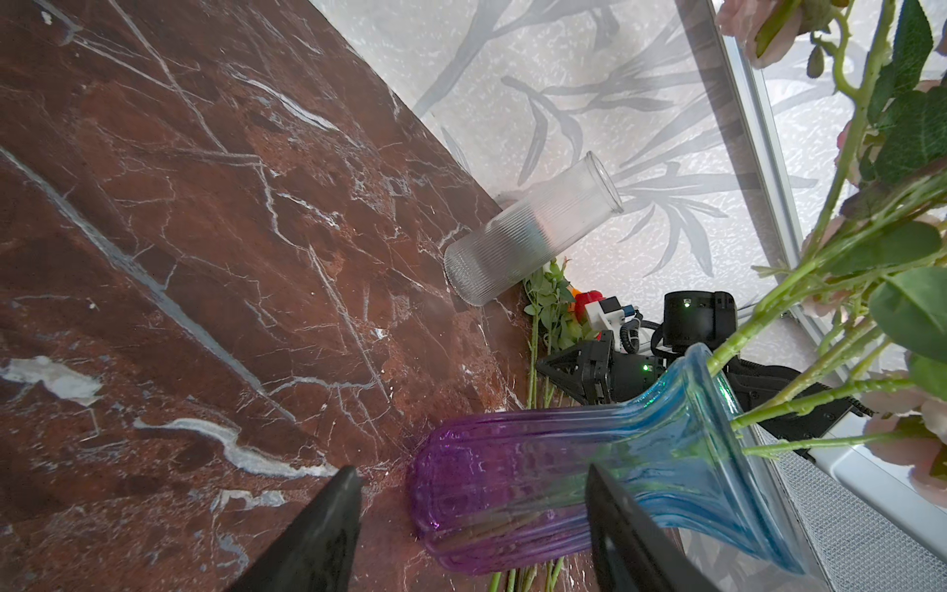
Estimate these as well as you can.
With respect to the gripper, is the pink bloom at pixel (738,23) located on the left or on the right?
Right
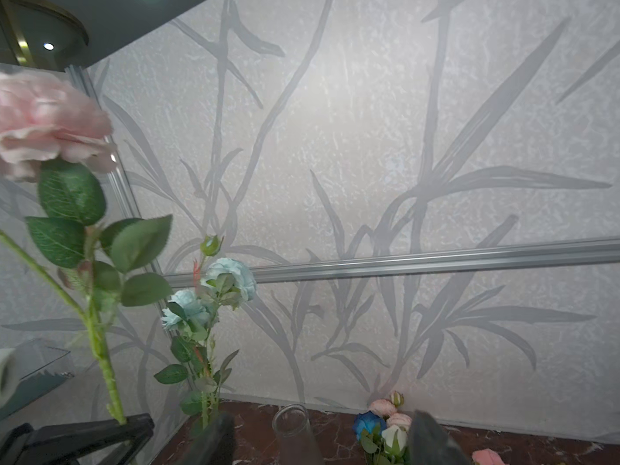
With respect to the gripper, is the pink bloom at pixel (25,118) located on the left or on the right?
Left
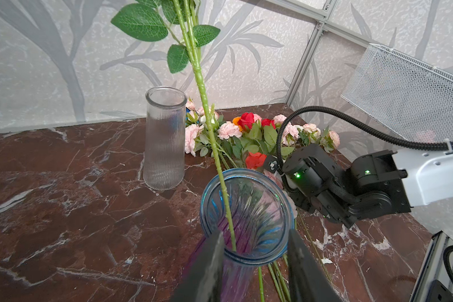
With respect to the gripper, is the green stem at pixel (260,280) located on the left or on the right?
Right
